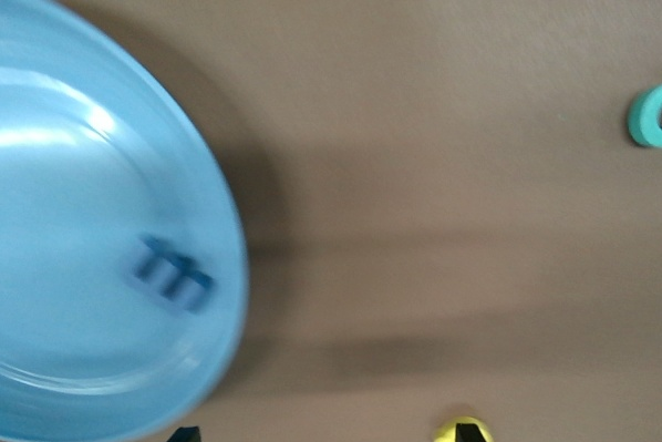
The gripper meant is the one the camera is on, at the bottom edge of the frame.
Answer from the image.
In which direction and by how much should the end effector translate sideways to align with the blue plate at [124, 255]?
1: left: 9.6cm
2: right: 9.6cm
1
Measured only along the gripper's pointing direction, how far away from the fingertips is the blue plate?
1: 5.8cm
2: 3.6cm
2
